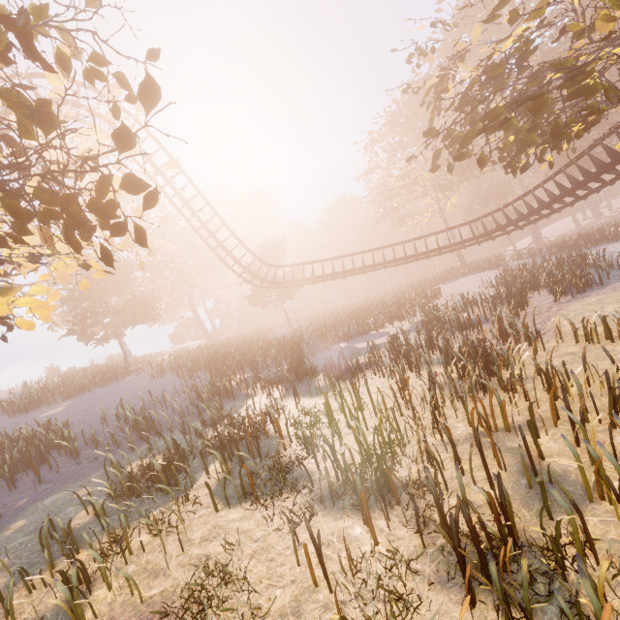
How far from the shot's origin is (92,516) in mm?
8273

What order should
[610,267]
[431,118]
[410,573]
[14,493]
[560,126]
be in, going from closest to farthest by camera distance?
[410,573] → [560,126] → [14,493] → [431,118] → [610,267]

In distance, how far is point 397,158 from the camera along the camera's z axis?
135ft

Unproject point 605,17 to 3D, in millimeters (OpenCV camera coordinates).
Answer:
(6366, -6282, 6668)

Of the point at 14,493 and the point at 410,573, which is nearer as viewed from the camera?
the point at 410,573

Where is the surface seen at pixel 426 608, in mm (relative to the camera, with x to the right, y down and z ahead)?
(1508, 3860, 4004)

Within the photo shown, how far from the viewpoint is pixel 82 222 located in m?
4.27

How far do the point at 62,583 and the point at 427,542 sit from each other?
610 centimetres

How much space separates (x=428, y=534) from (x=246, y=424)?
25.7 feet

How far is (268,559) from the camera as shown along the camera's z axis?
5523 millimetres

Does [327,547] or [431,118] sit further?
[431,118]

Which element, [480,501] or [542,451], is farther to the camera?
[542,451]

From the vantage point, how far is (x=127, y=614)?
5.20 m

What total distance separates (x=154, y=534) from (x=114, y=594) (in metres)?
1.26

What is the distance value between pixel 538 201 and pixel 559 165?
103ft

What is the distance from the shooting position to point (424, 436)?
6594 mm

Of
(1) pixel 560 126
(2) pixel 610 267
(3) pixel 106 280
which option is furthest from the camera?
(3) pixel 106 280

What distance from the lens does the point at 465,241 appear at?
24.8 m

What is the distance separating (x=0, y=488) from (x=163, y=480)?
8158 millimetres

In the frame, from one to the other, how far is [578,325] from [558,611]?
11050 millimetres

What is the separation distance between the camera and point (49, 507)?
9.24 metres

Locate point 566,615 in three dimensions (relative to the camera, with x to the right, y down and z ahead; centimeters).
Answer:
(282, 337, 341)

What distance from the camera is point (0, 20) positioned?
3439 millimetres
